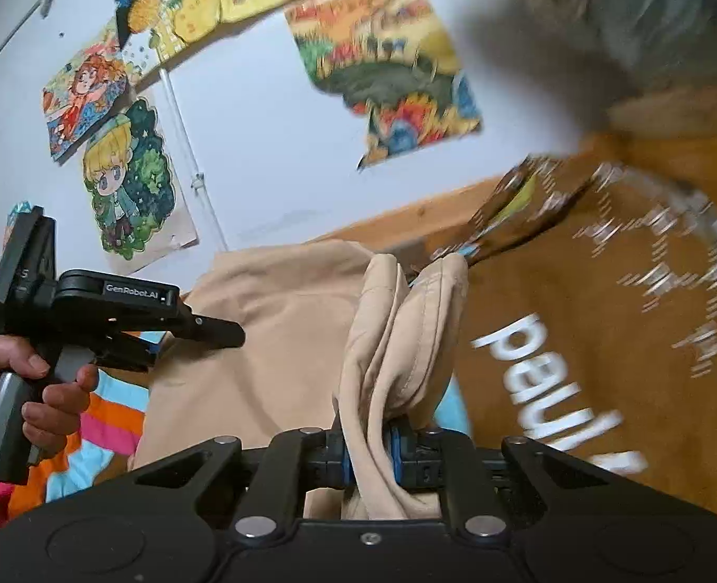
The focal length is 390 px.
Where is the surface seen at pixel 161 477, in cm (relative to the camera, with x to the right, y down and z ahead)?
(-4.2, 3.8, 6.8)

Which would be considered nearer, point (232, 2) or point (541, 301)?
point (541, 301)

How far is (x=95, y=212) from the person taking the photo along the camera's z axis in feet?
2.521

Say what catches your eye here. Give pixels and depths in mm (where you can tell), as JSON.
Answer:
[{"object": "beige garment", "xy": [399, 346]}, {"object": "brown cloth", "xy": [603, 367], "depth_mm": 299}, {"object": "wall", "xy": [262, 131], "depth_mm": 687}]

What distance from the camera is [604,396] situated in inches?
10.93

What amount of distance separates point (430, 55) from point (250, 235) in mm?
482

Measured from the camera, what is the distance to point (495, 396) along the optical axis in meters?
0.359

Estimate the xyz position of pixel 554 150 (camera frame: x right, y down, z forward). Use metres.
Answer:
(0.356, -0.266, 0.625)

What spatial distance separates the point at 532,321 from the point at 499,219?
0.189 m

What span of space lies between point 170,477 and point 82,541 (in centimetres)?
3.0

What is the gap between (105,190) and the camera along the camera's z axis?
2.468 ft

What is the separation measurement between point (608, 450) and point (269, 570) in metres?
0.287

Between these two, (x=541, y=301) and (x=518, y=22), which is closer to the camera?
(x=541, y=301)

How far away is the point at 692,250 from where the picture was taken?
28.7 cm

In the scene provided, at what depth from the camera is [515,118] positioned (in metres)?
0.621

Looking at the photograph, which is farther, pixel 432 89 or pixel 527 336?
pixel 432 89

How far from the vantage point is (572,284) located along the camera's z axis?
39.1cm

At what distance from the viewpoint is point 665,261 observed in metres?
0.305
